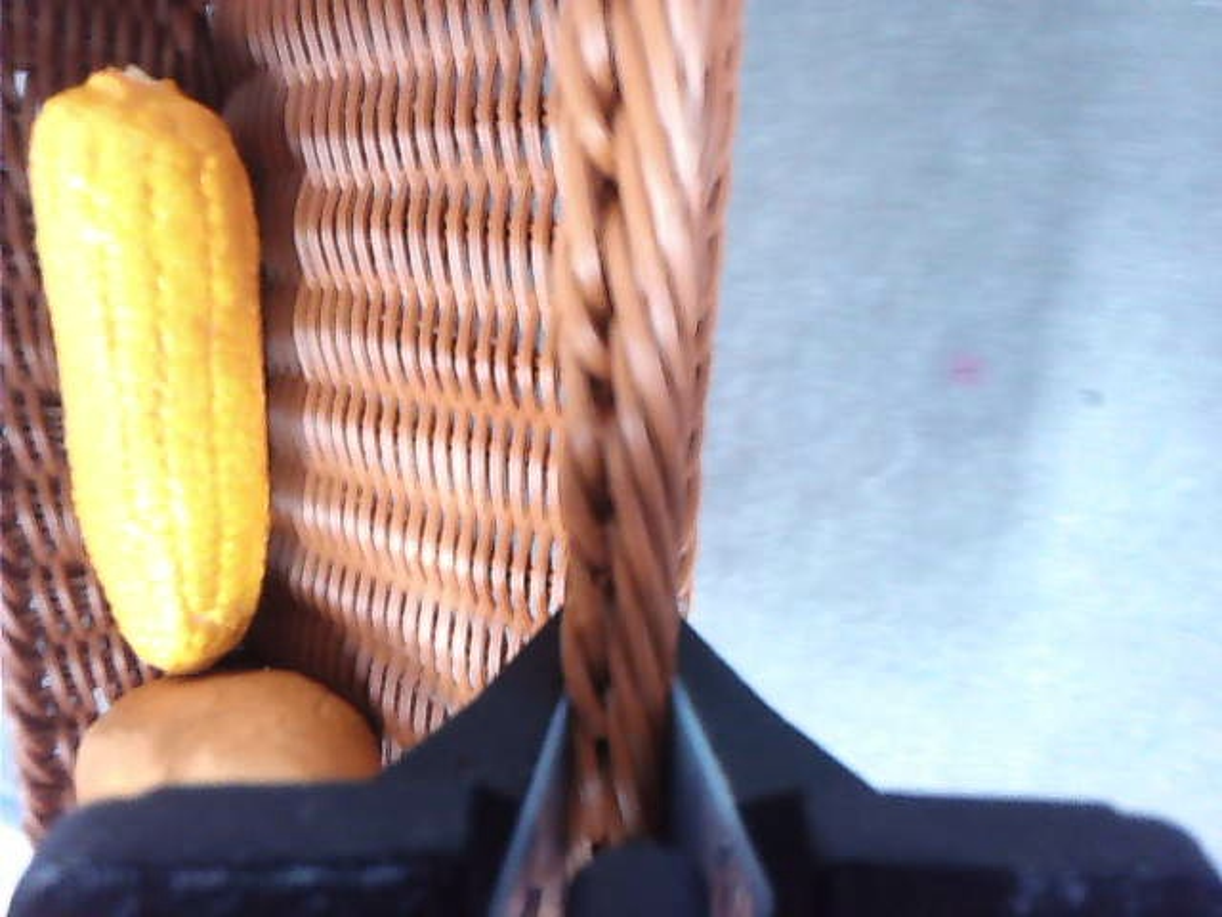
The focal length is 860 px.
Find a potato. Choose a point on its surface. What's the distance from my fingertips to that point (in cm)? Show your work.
Where the fingertips would meet: at (625, 622), depth ≈ 13.4 cm
Potato: at (226, 732), depth ≈ 19.7 cm
Ahead = object depth − fingertip depth = 19.7 − 13.4 = 6.3 cm
Right of the fingertips ≈ -9.1 cm
Down from the fingertips ≈ 3.7 cm
Total distance = √(ahead² + right² + down²) = √(6.3² + (-9.1)² + 3.7²) = 11.7 cm
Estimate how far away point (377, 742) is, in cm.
21.0
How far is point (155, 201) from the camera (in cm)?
18.3
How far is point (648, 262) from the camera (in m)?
0.090
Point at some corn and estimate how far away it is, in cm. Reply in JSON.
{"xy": [149, 363], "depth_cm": 18.8}
